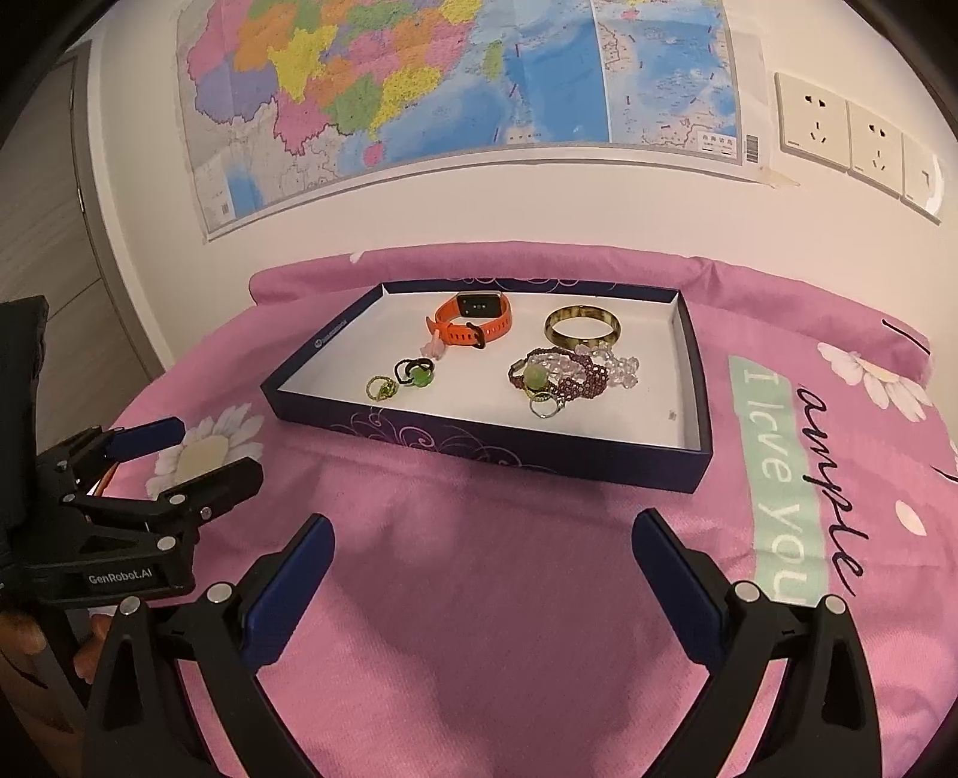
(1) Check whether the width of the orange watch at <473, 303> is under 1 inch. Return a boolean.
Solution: false
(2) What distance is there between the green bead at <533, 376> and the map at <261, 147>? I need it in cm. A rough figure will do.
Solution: roughly 57 centimetres
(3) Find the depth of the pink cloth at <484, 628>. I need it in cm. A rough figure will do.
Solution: It's about 13 centimetres away.
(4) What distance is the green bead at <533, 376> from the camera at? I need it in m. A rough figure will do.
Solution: 0.23 metres, roughly.
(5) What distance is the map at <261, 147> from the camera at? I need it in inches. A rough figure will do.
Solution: The camera is 15 inches from the map at <261, 147>.
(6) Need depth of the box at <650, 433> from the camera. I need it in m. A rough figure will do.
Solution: The depth is 0.20 metres.
